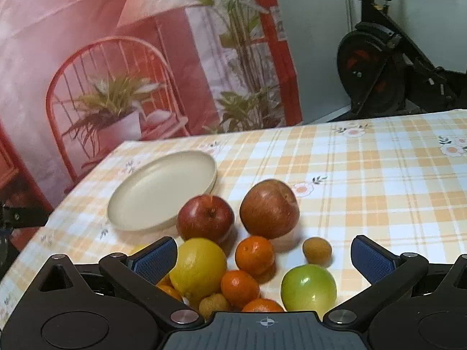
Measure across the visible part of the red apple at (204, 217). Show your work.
Physical size ≈ 6.3 cm
Opposite edges: (177, 215), (234, 221)
Size in pixels = √((234 - 177)² + (221 - 215)²) = 57 px
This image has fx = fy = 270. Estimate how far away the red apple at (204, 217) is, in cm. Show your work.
Depth = focal length × physical size / size in pixels = 270 × 6.3 / 57 = 29.8 cm
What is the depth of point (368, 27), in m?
1.082
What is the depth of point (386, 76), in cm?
115.6
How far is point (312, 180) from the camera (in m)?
0.365
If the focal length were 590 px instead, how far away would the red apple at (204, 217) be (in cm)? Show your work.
Depth = focal length × physical size / size in pixels = 590 × 6.3 / 57 = 65.2 cm
